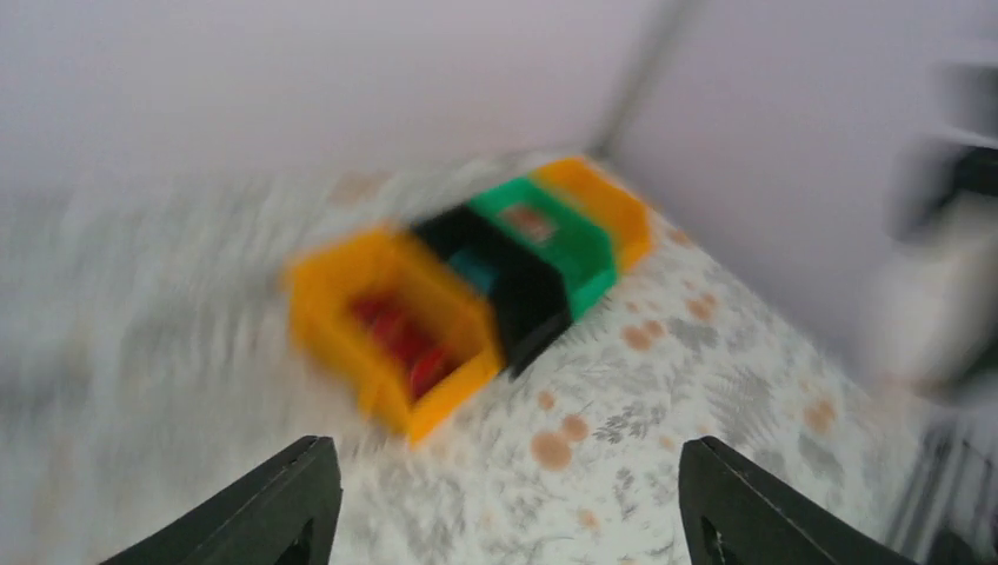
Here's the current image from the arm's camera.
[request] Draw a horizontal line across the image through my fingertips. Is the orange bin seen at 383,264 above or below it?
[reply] above
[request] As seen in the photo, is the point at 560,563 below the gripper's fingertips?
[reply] yes
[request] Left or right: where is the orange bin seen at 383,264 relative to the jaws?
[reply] left
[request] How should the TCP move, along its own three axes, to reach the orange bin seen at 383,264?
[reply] left 0.123 m; down 0.126 m; forward 0.389 m
